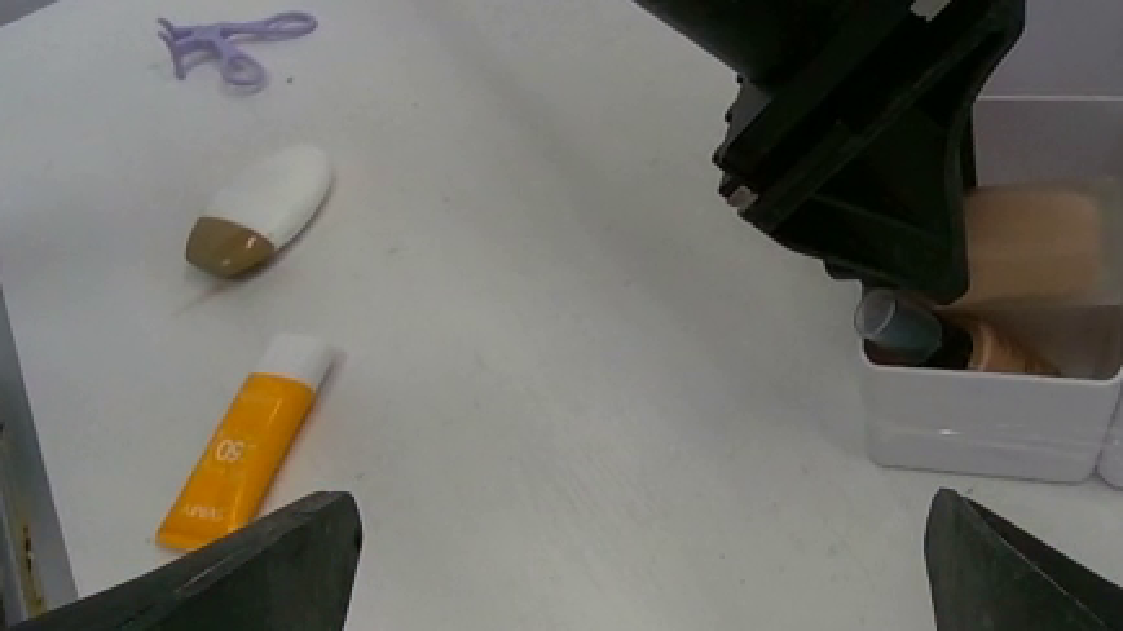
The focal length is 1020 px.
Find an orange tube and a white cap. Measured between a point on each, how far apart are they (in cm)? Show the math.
Orange tube: at (249, 446), depth ≈ 46.5 cm
White cap: at (296, 355), depth ≈ 49.3 cm
Gap in the image plane ≈ 4.4 cm
Depth gap = 49.3 − 46.5 = 2.8 cm
Total distance = √(gap in the image plane² + depth gap²) = √(4.4² + 2.8²) = 5.2 cm
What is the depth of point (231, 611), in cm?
10.9
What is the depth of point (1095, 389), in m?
0.35
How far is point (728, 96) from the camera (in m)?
0.58
